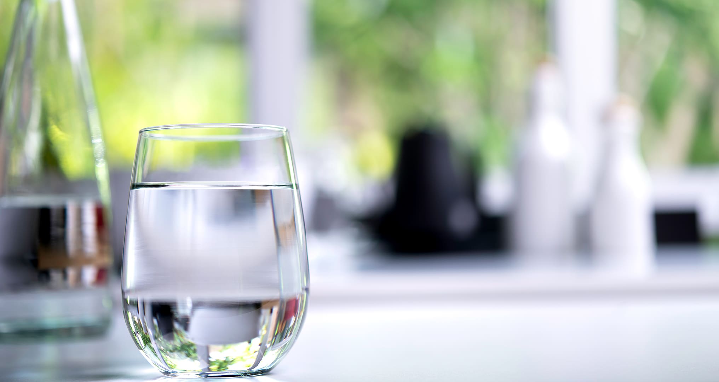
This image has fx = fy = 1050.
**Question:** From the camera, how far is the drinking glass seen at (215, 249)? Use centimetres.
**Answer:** ~47.7 centimetres

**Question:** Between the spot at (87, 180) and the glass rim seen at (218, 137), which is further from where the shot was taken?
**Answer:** The spot at (87, 180)

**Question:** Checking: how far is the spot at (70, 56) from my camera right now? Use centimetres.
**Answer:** ~59.4 centimetres

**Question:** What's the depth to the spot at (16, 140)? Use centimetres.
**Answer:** ~57.4 centimetres

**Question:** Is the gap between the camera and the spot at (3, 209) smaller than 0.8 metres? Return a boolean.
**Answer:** True

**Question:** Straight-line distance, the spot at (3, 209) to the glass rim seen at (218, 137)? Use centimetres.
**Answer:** ~15.3 centimetres

